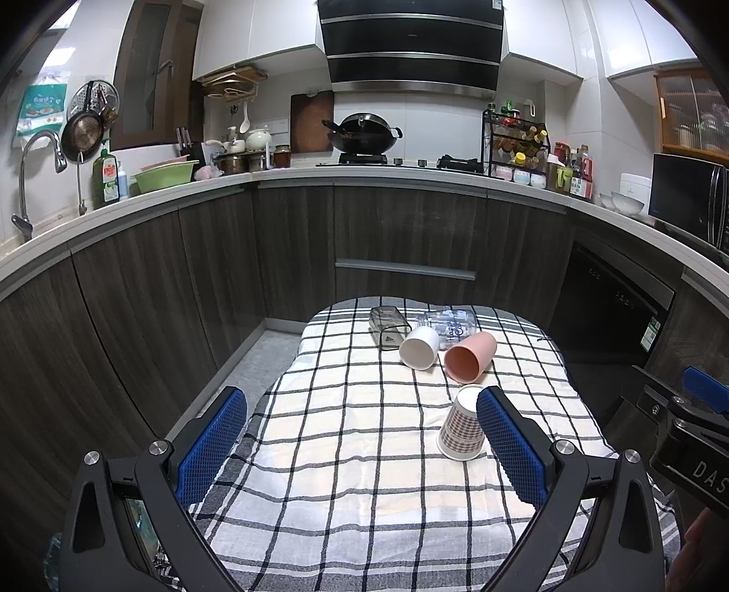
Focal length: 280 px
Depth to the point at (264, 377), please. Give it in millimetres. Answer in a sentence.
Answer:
Seen from the camera, the point at (264, 377) lies at a depth of 1147 millimetres.
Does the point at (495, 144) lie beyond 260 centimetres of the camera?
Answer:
No.
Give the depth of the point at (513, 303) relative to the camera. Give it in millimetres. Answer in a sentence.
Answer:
In this image, the depth of the point at (513, 303) is roughly 1084 millimetres.
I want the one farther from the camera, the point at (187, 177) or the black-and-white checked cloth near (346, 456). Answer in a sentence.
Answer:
Between the black-and-white checked cloth near (346, 456) and the point at (187, 177), the one that lies farther from the camera is the point at (187, 177).
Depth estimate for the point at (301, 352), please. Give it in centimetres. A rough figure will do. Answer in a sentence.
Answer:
The range from the camera to the point at (301, 352) is 54 centimetres.
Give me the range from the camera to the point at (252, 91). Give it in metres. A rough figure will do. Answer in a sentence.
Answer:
From the lens, the point at (252, 91) is about 1.20 metres away.
